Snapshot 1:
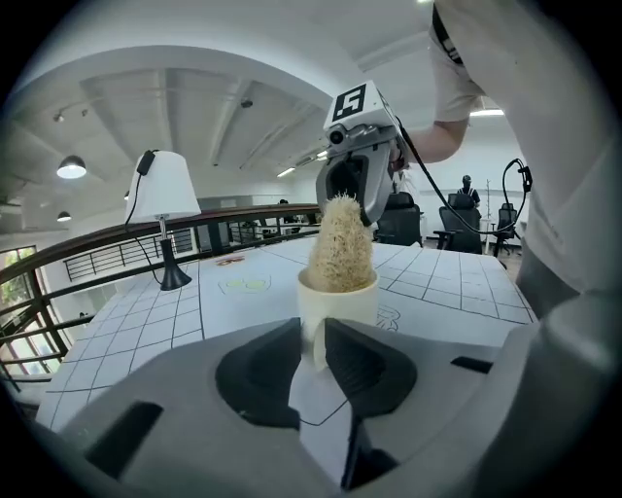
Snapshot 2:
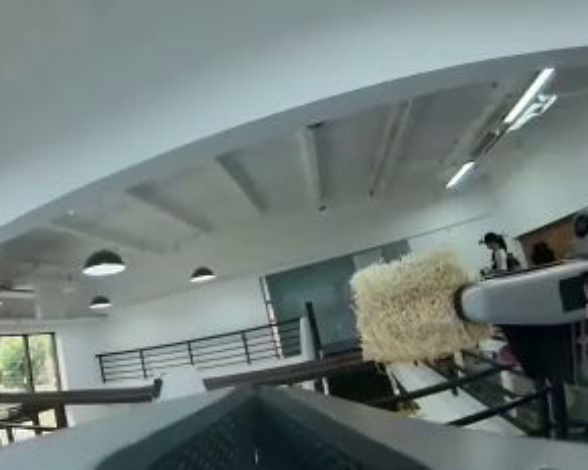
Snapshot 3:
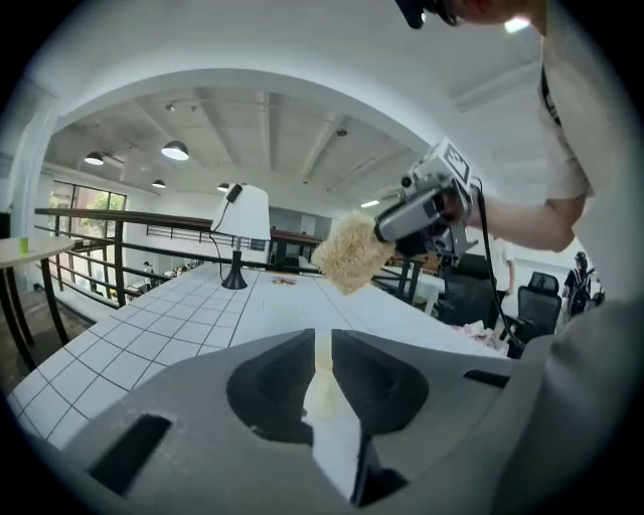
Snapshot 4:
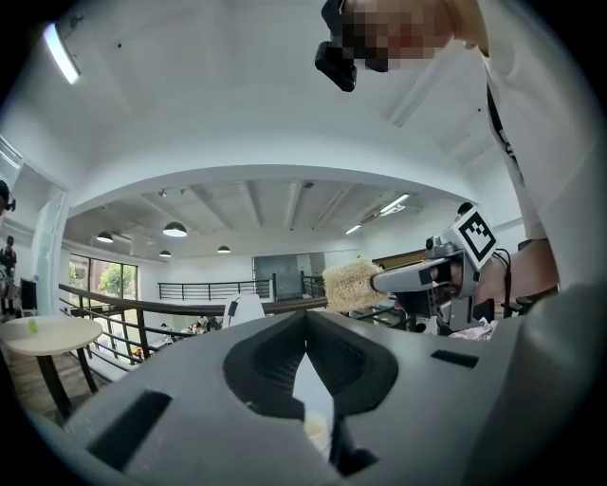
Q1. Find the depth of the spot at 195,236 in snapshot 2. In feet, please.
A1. approx. 23.1 feet

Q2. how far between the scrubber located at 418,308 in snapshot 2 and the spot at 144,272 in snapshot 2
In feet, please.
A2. approx. 26.1 feet

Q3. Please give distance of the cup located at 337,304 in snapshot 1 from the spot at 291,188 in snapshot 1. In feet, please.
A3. approx. 23.2 feet

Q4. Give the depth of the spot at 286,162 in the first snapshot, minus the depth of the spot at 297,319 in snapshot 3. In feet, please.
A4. 17.9 feet

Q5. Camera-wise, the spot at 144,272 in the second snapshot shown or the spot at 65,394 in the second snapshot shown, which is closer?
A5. the spot at 65,394 in the second snapshot shown

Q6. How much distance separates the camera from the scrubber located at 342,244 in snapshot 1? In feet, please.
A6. approx. 0.4 feet

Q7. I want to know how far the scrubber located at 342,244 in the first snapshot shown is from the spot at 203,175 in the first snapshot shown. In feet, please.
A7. approx. 21.6 feet

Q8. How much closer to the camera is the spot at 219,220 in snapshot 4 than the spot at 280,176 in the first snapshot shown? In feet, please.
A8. 4.1 feet

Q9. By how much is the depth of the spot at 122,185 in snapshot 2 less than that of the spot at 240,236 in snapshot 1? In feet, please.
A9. 10.5 feet

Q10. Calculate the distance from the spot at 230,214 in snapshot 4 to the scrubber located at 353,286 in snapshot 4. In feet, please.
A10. approx. 19.5 feet

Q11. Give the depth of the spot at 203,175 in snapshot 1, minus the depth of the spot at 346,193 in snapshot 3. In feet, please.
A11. -7.2 feet

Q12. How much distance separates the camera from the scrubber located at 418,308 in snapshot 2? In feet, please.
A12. approx. 0.6 feet

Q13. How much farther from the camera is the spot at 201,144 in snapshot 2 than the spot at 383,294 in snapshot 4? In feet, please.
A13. 4.5 feet

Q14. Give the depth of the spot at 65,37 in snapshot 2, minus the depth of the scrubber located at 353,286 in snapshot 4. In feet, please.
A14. 5.4 feet

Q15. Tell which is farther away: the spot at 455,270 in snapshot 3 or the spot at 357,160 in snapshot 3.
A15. the spot at 357,160 in snapshot 3

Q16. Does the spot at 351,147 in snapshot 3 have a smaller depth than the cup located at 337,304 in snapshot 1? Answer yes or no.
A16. no

